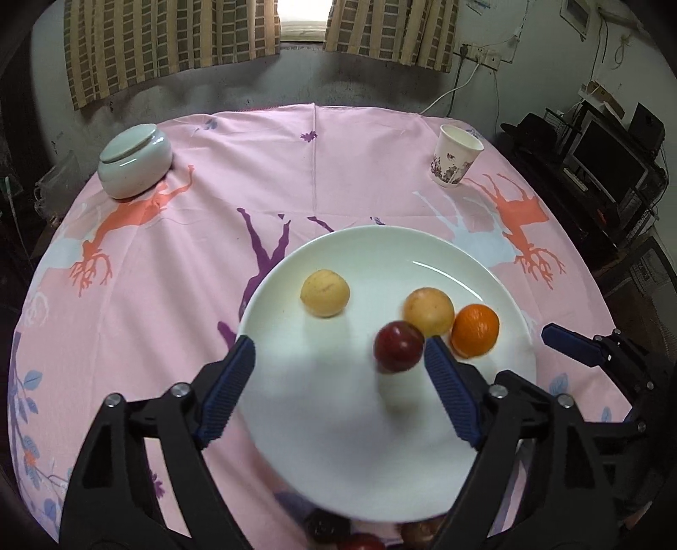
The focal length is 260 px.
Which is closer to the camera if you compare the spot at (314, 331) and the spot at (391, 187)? Going with the spot at (314, 331).
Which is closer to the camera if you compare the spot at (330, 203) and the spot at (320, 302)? Going with the spot at (320, 302).
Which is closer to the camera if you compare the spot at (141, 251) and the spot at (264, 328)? Going with the spot at (264, 328).
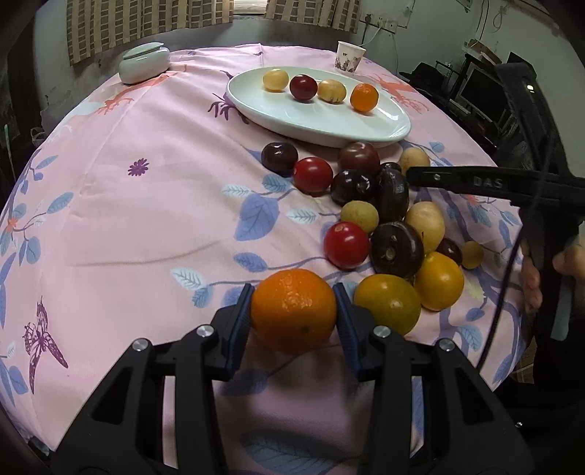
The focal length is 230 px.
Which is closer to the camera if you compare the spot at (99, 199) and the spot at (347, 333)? Going with the spot at (347, 333).
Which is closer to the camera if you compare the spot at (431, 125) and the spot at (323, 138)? Going with the spot at (323, 138).
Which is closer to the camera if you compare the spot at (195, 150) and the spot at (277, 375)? Going with the spot at (277, 375).
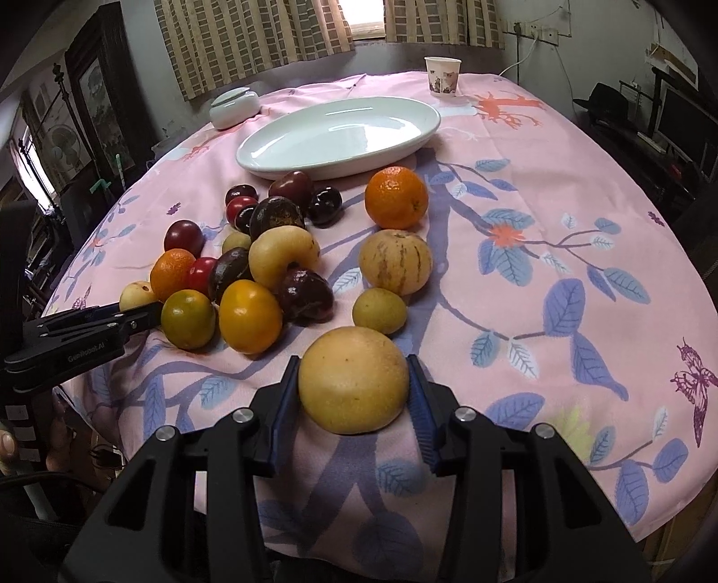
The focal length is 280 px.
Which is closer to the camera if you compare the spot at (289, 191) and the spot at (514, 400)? Going with the spot at (514, 400).
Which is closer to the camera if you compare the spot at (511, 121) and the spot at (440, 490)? Going with the spot at (440, 490).
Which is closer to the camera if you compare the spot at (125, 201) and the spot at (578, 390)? Going with the spot at (578, 390).
